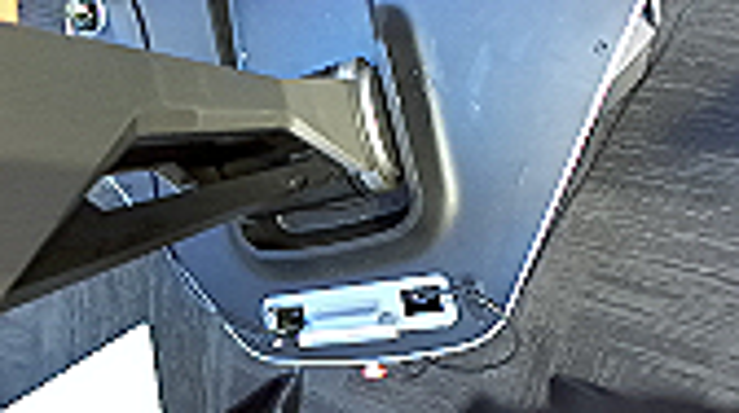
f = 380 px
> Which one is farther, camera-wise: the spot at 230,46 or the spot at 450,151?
The spot at 230,46
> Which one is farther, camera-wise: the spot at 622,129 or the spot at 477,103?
The spot at 622,129
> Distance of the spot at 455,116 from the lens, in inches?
15.4 inches
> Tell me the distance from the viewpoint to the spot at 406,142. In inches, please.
15.0 inches
